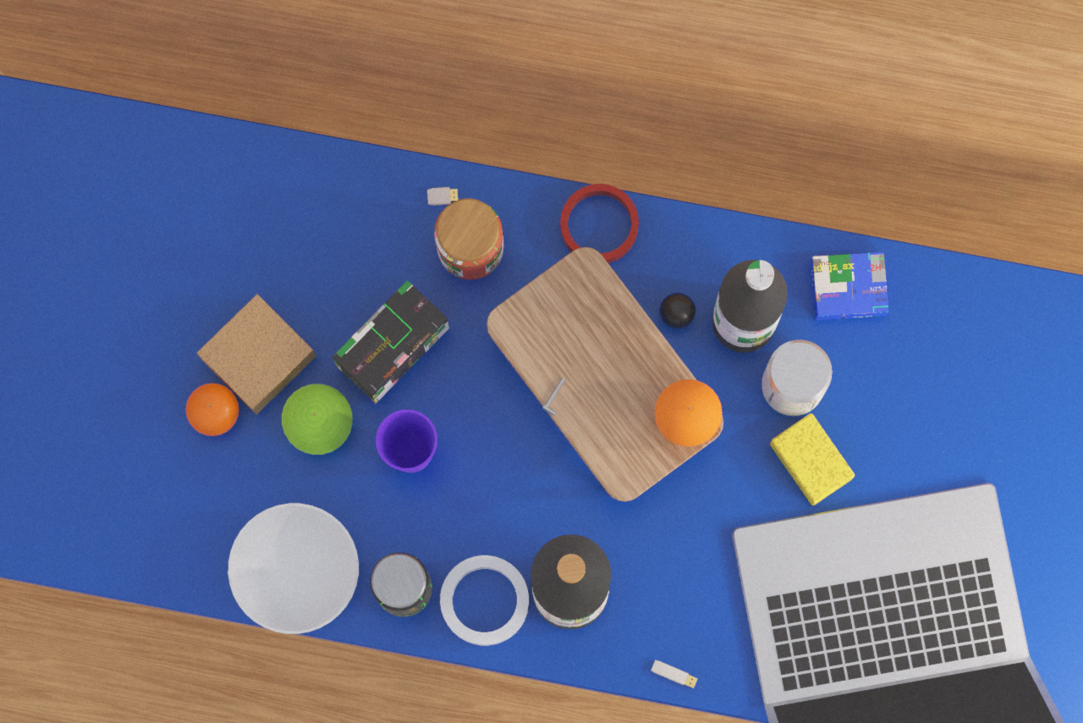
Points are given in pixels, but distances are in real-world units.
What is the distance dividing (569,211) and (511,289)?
11.6cm

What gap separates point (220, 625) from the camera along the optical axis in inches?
173.44

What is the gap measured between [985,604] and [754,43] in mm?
704

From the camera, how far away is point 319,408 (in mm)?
3483

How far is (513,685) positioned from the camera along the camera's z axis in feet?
14.40

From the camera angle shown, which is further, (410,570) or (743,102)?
(743,102)

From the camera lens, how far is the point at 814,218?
429.1cm

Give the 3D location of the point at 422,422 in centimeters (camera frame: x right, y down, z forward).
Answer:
(-13.7, 7.0, 347.5)

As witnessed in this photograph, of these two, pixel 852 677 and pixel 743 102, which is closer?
pixel 852 677

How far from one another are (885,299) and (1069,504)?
1.060ft

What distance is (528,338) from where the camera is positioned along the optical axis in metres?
3.47

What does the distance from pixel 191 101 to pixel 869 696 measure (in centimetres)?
143.5

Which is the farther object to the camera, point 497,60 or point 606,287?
point 497,60

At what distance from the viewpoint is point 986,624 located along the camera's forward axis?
350.2cm

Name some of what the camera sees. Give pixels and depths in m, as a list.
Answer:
- laptop (890, 615): 3.503 m
- USB stick (673, 674): 3.499 m

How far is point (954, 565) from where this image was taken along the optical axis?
351.2 centimetres

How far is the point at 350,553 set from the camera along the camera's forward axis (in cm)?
349.7

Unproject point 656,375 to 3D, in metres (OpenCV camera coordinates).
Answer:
(0.133, 0.016, 3.466)
